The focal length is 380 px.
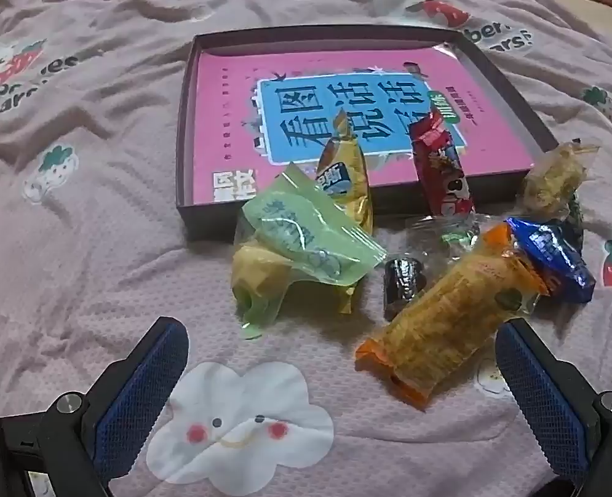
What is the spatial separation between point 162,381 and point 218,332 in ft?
0.365

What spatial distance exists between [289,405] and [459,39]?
0.416 metres

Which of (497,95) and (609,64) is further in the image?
(609,64)

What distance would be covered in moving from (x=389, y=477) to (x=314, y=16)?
1.575 ft

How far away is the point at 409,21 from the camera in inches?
16.46

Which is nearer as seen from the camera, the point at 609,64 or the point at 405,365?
the point at 405,365

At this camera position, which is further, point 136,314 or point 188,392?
point 136,314

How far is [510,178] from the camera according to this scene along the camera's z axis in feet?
0.817

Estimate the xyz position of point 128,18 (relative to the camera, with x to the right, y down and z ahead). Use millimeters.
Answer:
(-235, -283, 380)

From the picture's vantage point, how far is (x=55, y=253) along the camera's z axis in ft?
0.735

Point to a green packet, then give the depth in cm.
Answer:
[304,242], 20.0 cm

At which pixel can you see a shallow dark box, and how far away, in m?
(329, 35), 0.361 m

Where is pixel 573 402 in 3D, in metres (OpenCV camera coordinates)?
(0.057, 0.036, 0.063)

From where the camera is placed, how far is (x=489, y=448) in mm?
176

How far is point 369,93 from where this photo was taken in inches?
13.00

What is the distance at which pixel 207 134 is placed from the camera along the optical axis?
0.957ft

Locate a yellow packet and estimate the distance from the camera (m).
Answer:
(347, 180), 0.210 m

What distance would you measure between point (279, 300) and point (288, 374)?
4.1cm

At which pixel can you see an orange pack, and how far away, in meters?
[452, 315], 0.174 meters

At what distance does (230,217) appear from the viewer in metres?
0.230

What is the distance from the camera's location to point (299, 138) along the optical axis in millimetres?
294

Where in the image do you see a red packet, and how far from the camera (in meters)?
(443, 168), 0.205 meters
